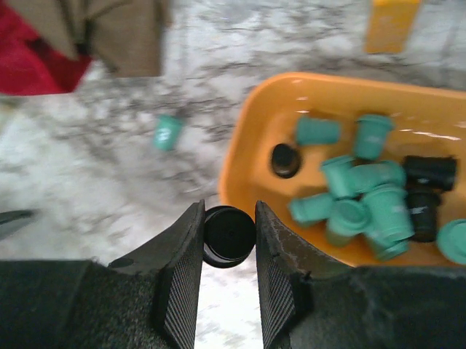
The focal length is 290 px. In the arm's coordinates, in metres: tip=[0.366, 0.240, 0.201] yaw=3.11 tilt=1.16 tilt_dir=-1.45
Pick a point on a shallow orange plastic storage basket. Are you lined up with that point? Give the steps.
Shallow orange plastic storage basket: pixel (429, 115)
Spot straight below the gripper: (223, 210)
Gap right in the picture ≈ 0.147 m
Gap up in the picture ≈ 0.102 m
Picture right, in the arm's axes = (cos(yaw), sin(yaw)) = (cos(3.11), sin(3.11)) = (-1.000, 0.032)
Picture up, in the arm's axes = (-sin(yaw), cos(yaw)) = (-0.032, -1.000)
Move = gap right × picture right + gap up × picture up = 0.147 × (-1.000, 0.032) + 0.102 × (-0.032, -1.000) = (-0.150, -0.097) m
New position = tip + move = (0.366, 0.240) + (-0.150, -0.097) = (0.216, 0.143) m
Length of the move = √((-0.150)² + (-0.097)²) = 0.179 m
Lined up (within 0.02 m)? 0.179 ≥ 0.02, so no
